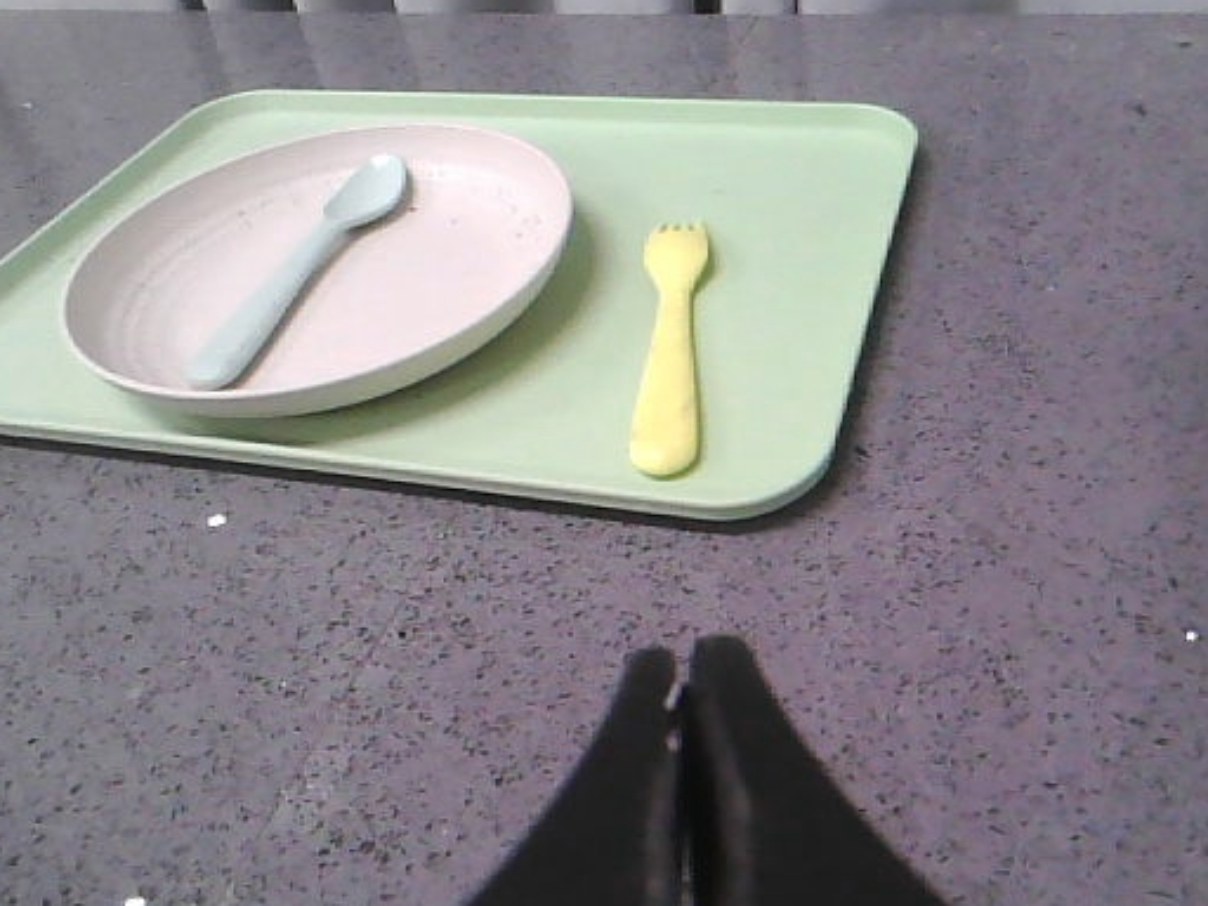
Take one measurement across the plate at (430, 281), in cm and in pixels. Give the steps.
Real span ≈ 18.9 cm
Edges: (66, 336), (569, 210)
Span in pixels = √((569 − 66)² + (336 − 210)²) = 519 px
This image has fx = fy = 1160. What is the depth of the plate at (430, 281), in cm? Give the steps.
Distance from the camera = focal length × real span / span in pixels = 1160 × 18.9 / 519 = 42.2 cm
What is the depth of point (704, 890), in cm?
9.2
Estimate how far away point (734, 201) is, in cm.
49.9
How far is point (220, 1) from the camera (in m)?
0.777
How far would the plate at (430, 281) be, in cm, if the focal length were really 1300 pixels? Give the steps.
Distance from the camera = focal length × real span / span in pixels = 1300 × 18.9 / 519 = 47.3 cm
